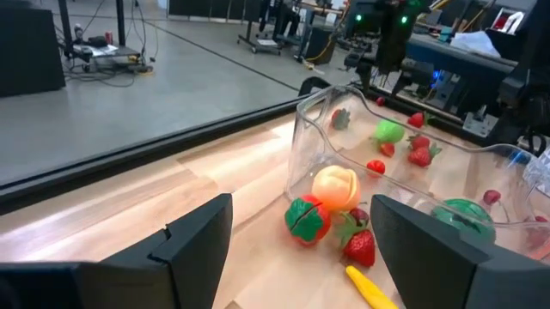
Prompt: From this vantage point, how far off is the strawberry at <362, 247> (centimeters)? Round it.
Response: About 28 centimeters.

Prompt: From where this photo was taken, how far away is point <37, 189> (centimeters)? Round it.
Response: Roughly 28 centimeters from the viewpoint.

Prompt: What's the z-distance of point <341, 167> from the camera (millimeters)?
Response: 277 millimeters or so.

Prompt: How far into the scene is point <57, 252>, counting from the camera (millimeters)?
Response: Depth: 241 millimeters.

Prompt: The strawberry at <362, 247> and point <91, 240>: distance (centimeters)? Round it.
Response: roughly 26 centimeters

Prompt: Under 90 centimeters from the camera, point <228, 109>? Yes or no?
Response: no

